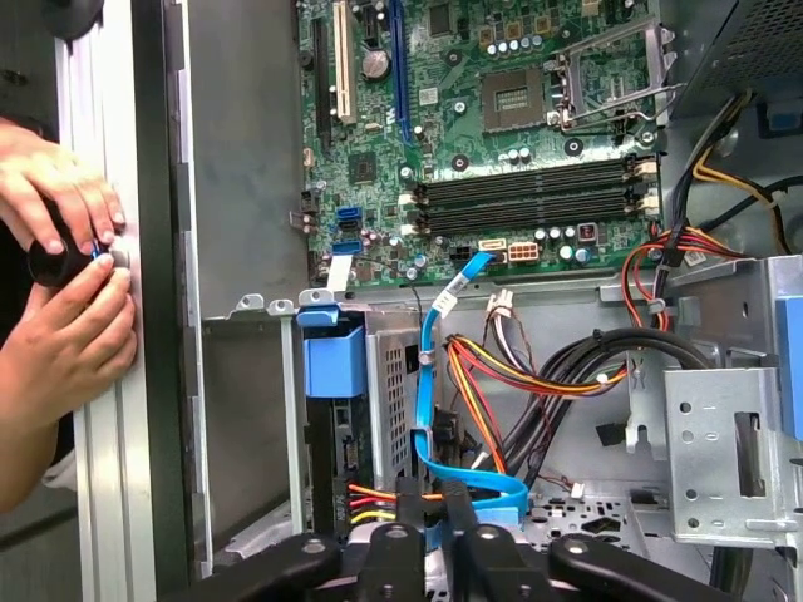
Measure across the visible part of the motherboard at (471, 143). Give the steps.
True size: about 24.8 cm
Edge pixels: (304, 143), (655, 143)
Apparent size = 655 - 304 = 351 px
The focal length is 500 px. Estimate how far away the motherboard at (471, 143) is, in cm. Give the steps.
Distance from the camera = focal length * true size / apparent size = 500 * 24.8 / 351 = 35.3 cm
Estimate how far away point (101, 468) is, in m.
0.464
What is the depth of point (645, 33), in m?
0.295
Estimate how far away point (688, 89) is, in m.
0.277
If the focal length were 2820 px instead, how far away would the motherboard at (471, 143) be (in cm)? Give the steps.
Distance from the camera = focal length * true size / apparent size = 2820 * 24.8 / 351 = 199.2 cm
